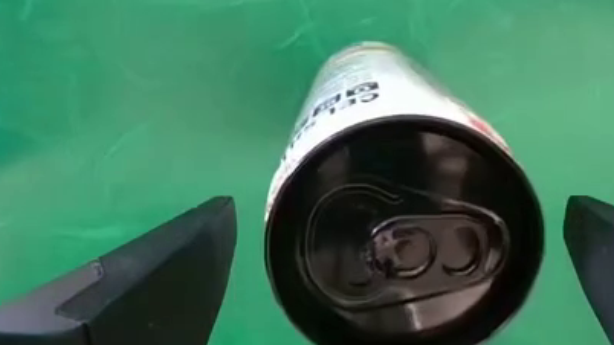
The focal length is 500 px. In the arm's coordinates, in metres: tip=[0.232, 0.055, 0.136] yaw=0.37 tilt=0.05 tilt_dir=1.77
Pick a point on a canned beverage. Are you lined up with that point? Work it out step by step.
Canned beverage: at (407, 229)
Where the gripper would land: (414, 225)
Gap right in the image ≈ -0.004 m
Gap up in the image ≈ 0.007 m
Image right, in the arm's axes = (cos(yaw), sin(yaw)) = (cos(0.37), sin(0.37)) = (0.932, 0.362)
Image up, in the arm's axes = (-sin(yaw), cos(yaw)) = (-0.362, 0.932)
Move = gap right × image right + gap up × image up = -0.004 × (0.932, 0.362) + 0.007 × (-0.362, 0.932) = (-0.006, 0.005) m
Goal = tip + move = (0.232, 0.055) + (-0.006, 0.005) = (0.226, 0.060) m
Length of the move = √((-0.006)² + 0.005²) = 0.008 m
Lined up (within 0.02 m)? 0.008 < 0.02, so yes
